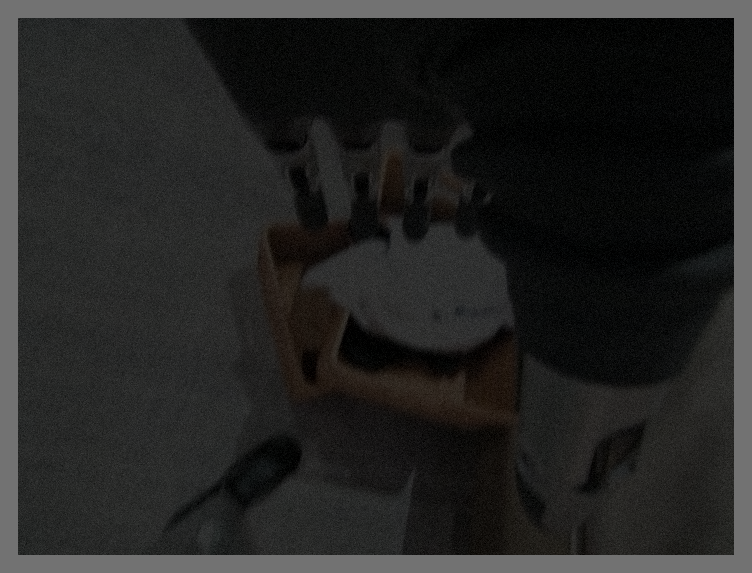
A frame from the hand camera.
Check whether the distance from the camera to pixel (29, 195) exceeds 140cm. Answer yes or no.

no

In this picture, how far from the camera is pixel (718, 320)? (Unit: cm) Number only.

43.3

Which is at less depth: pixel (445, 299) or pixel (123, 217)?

pixel (445, 299)

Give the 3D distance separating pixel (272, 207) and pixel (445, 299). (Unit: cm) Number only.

43.3

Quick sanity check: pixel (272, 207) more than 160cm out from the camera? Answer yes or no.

no

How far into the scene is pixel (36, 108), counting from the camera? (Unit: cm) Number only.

60.2

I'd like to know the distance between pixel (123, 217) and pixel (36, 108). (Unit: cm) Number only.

26.2

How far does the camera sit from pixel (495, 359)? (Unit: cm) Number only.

55.0

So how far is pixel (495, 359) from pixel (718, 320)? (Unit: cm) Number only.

27.7

